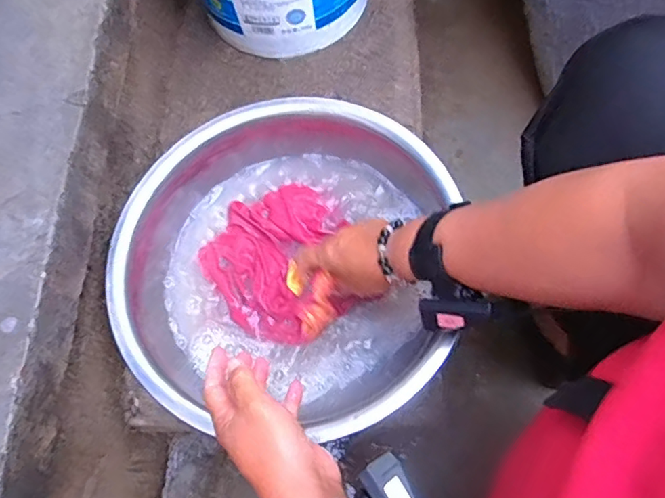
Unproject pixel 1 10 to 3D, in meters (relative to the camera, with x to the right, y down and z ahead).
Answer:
(-0.363, -0.261, 0.573)

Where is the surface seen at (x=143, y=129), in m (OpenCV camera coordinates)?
(-0.254, -0.161, 0.704)

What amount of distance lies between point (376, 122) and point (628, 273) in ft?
1.142

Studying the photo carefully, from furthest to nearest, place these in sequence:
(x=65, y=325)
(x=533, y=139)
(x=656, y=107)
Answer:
(x=65, y=325), (x=533, y=139), (x=656, y=107)

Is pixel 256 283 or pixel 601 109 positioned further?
pixel 256 283

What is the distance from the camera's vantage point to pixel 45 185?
489 millimetres

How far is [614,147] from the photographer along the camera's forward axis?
36.4cm

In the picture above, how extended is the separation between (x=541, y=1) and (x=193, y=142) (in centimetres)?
55.3

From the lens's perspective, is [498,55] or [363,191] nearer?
[363,191]

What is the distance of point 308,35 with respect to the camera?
2.486ft

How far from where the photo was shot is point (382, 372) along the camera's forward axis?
0.574 metres

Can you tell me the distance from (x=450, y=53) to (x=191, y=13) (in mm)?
468

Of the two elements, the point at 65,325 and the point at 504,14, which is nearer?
the point at 65,325

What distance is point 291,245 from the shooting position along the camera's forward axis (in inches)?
25.05

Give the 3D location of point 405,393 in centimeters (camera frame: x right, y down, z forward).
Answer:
(7.0, 13.8, 49.9)

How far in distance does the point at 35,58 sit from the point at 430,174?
0.437m

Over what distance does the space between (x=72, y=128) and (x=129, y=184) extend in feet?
0.499

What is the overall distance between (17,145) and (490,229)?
0.446m

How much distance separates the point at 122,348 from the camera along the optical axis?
1.740ft

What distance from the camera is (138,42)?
2.254 feet

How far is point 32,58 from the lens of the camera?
1.801 ft

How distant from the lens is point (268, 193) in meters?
0.664

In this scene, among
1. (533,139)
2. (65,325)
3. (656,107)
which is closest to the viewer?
(656,107)
